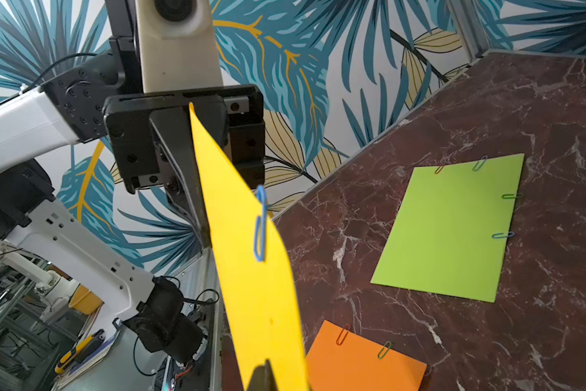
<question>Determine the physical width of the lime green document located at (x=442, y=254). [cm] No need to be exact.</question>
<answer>15cm</answer>
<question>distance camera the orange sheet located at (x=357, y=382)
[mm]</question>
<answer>356mm</answer>
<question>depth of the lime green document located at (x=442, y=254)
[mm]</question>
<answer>400mm</answer>
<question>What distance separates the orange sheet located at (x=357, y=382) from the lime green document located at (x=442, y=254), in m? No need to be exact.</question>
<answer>0.18m</answer>
